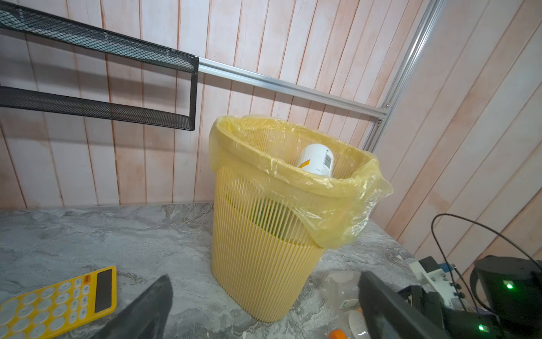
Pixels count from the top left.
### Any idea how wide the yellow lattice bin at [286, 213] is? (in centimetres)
Approximately 21.6 cm.

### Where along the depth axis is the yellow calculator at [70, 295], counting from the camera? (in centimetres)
Depth: 30.4 cm.

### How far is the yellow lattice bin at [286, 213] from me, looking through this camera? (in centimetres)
It's roughly 23.9 cm from the lens.

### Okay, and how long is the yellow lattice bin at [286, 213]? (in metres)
It comes to about 0.360 m.

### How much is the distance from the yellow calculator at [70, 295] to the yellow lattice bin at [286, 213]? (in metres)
About 0.373 m.

